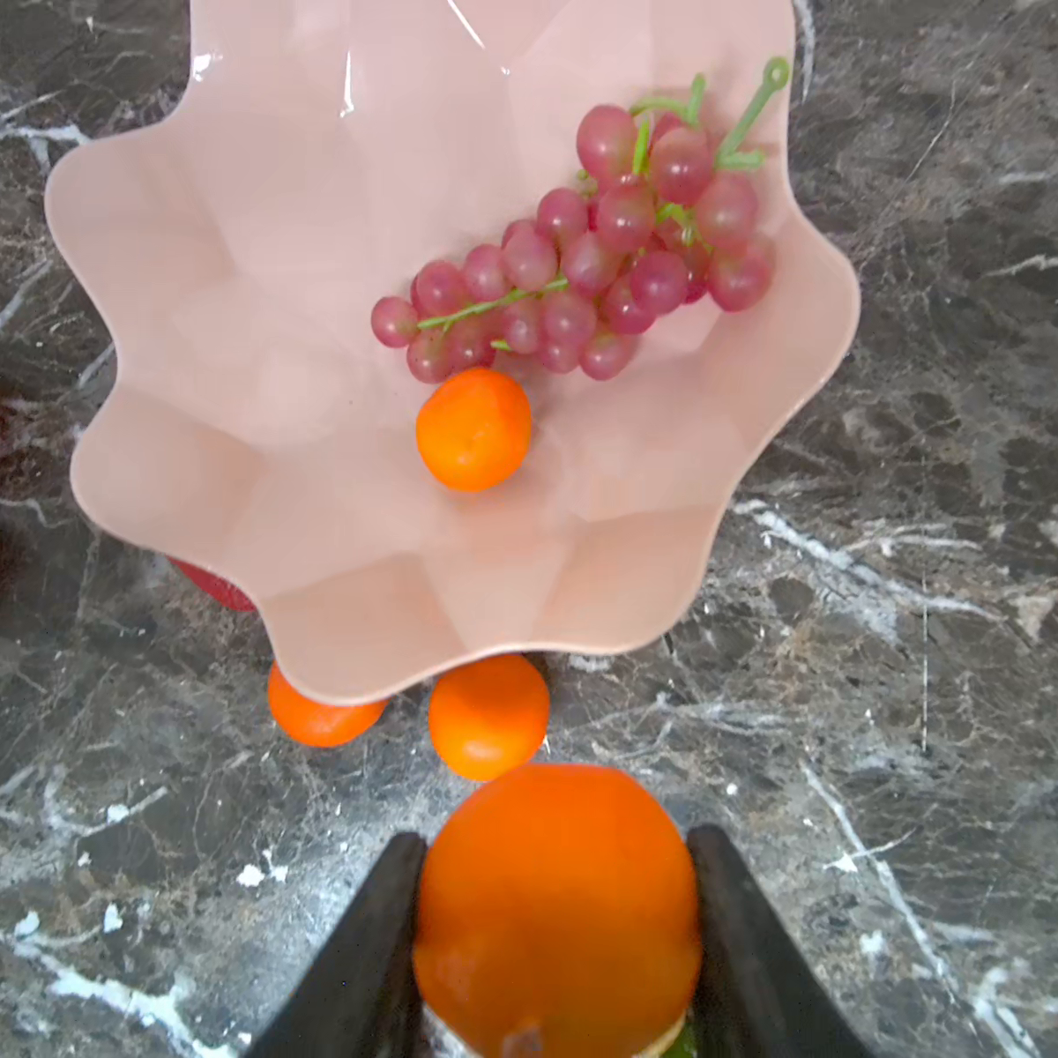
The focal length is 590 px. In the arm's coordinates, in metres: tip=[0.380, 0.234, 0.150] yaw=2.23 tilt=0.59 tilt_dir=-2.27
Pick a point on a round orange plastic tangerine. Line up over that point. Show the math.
Round orange plastic tangerine: pixel (557, 915)
Going straight down, the gripper lands at: (554, 860)
Gap right in the picture ≈ 0.003 m
Gap up in the picture ≈ 0.002 m
Picture right, in the arm's axes = (cos(yaw), sin(yaw)) = (cos(2.23), sin(2.23)) = (-0.612, 0.790)
Picture up, in the arm's axes = (-sin(yaw), cos(yaw)) = (-0.790, -0.612)
Move = gap right · picture right + gap up · picture up = 0.003 · (-0.612, 0.790) + 0.002 · (-0.790, -0.612) = (-0.003, 0.001) m
New position = tip + move = (0.380, 0.234) + (-0.003, 0.001) = (0.377, 0.235) m
Length of the move = √((-0.003)² + 0.001²) = 0.003 m
Lined up before moving (within 0.02 m)? 0.003 < 0.02, so yes
